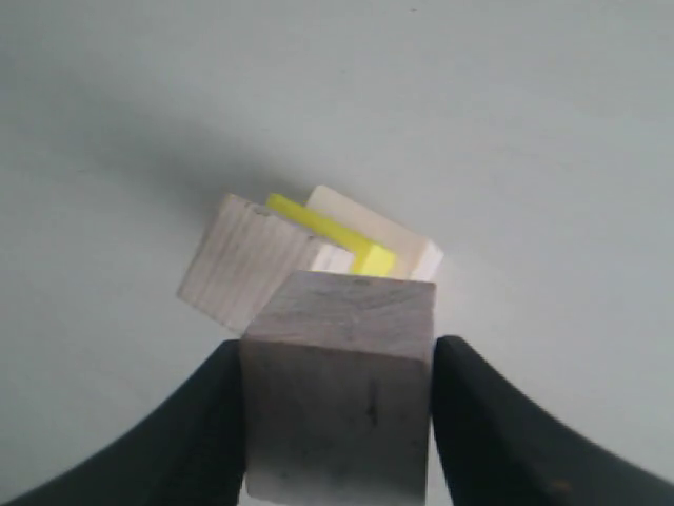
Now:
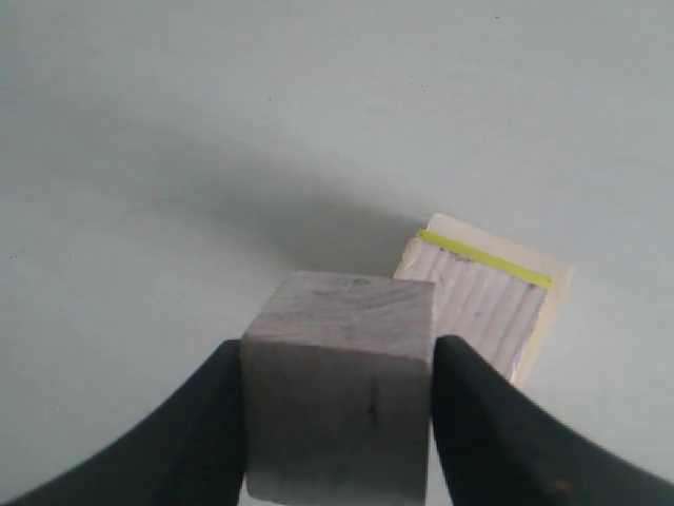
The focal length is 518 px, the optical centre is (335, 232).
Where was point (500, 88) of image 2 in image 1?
[421, 76]
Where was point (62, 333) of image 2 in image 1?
[21, 277]
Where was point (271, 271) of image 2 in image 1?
[203, 233]
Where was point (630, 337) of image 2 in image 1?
[509, 316]
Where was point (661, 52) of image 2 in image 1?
[571, 49]
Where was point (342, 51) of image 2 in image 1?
[285, 32]
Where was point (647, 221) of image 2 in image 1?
[537, 210]
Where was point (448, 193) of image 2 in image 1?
[364, 172]
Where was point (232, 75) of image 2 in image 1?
[186, 49]
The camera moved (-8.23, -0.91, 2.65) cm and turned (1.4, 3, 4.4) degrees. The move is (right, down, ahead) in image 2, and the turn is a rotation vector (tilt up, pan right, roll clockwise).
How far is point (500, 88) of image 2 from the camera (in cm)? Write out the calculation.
Match in image 1: (421, 76)
Lens distortion: small
Without the rotation = (421, 76) rotated by (-1.4, -3, -4.4) degrees = (381, 86)
Disparity in x = 381 − 500 = -119 px
Pixels from centre = 381 − 335 = 46 px
Depth = (focal length × move right − pixels from centre × move ahead) / disparity = (518 × (-8.23) − 46 × 2.65) / (-119) = (-4263.14 − 121.9) / (-119) = -4385.04 / (-119) = 36.8 cm
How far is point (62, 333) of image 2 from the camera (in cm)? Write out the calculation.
Match in image 1: (21, 277)
Lens distortion: small
Without the rotation = (21, 277) rotated by (-1.4, -3, -4.4) degrees = (-13, 317)
Disparity in x = -13 − 62 = -75 px
Pixels from centre = -13 − 335 = -348 px
Depth = (focal length × move right − pixels from centre × move ahead) / disparity = (518 × (-8.23) − (-348) × 2.65) / (-75) = (-4263.14 − (-922.2)) / (-75) = -3340.94 / (-75) = 44.5 cm
